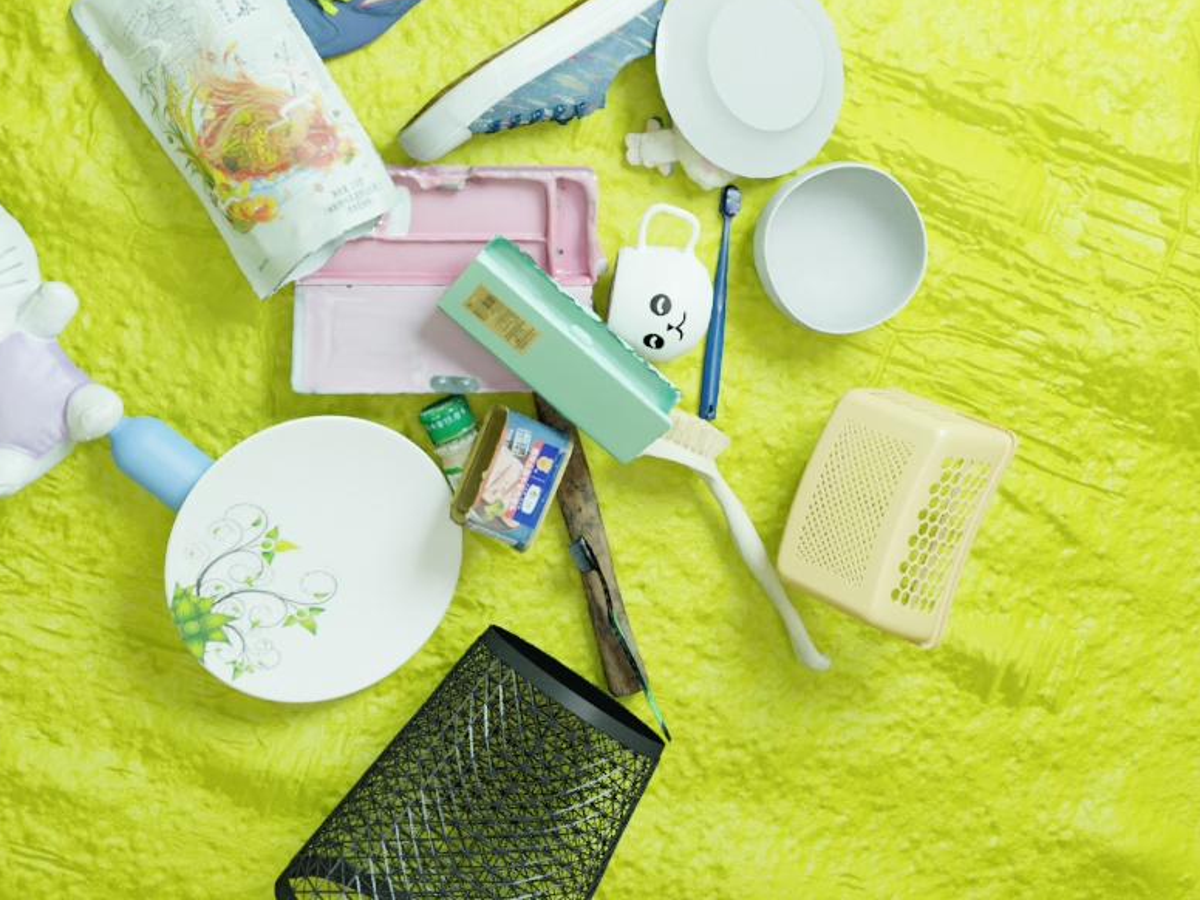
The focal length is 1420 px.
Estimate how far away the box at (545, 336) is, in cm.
102.4
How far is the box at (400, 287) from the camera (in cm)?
107.7
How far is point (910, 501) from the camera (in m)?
1.063
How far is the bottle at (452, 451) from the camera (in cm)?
111.0
